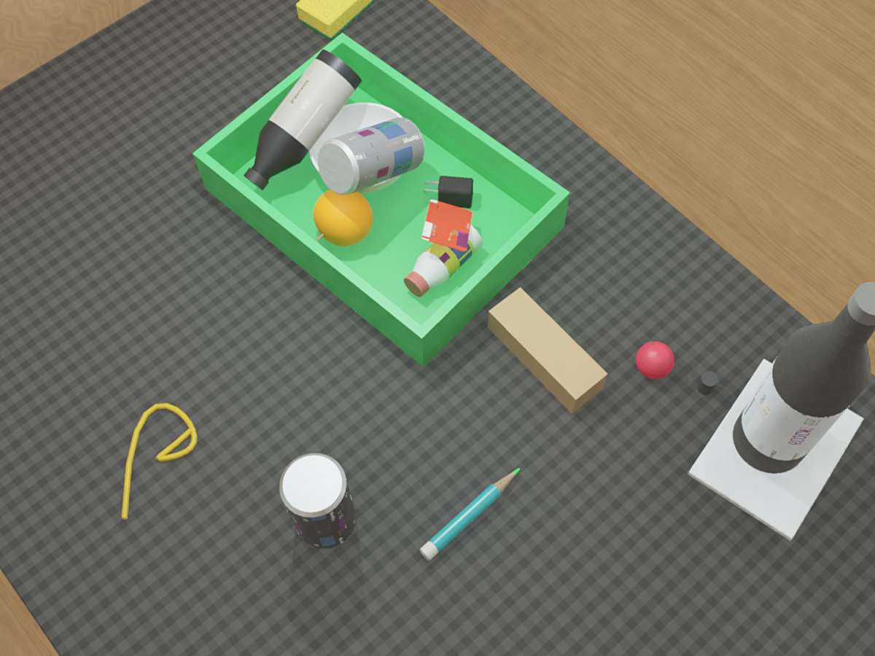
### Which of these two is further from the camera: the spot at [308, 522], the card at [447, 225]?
The card at [447, 225]

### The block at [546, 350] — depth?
116.1 centimetres

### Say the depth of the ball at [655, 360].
115.3 centimetres

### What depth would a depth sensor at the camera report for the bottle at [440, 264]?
121.2 centimetres

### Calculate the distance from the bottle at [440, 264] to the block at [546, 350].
16.4 centimetres

